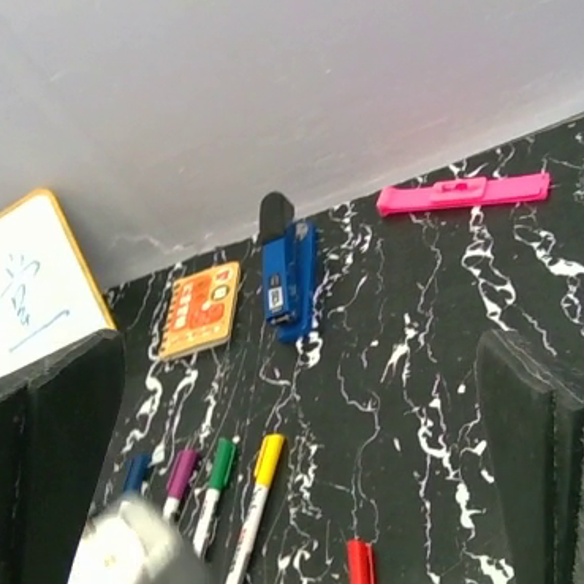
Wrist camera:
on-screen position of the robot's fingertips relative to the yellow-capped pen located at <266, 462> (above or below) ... above
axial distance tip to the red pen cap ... 0.027 m
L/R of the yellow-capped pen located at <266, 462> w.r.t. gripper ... left
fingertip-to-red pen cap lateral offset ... 0.024 m right
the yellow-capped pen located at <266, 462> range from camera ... 0.458 m
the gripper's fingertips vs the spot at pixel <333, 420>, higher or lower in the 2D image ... higher
